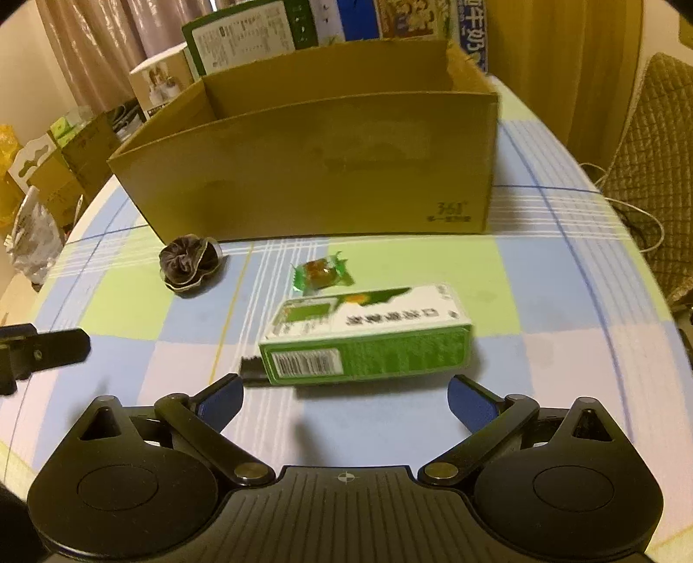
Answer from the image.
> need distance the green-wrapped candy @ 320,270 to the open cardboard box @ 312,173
About 7.7 centimeters
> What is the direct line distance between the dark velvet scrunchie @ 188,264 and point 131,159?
About 12.1 centimeters
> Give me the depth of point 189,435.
About 6.7 centimeters
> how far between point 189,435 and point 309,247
About 23.8 centimeters
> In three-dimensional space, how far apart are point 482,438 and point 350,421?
About 13.2 centimeters
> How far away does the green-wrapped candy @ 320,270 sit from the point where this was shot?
About 25.5 centimeters
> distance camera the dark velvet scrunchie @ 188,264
About 27.1 centimeters
